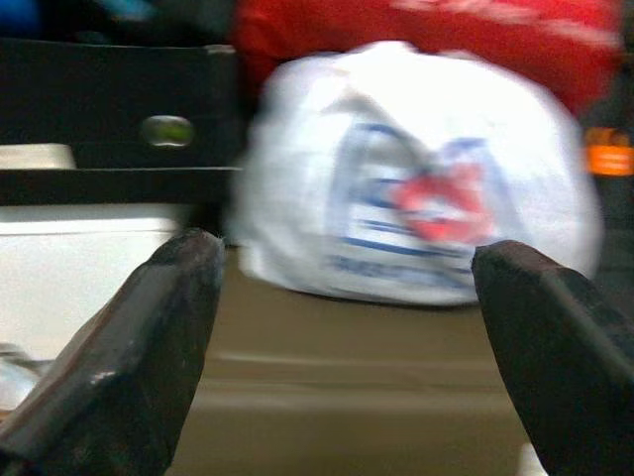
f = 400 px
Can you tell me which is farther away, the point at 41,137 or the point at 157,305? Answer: point at 41,137
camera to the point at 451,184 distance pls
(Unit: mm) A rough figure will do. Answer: 290
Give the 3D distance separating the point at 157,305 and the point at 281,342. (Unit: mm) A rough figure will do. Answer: 230
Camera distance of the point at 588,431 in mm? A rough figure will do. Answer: 62
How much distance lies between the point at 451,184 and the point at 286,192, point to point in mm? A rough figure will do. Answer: 127
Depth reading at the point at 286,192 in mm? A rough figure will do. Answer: 326
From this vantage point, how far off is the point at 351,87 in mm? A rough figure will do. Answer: 313
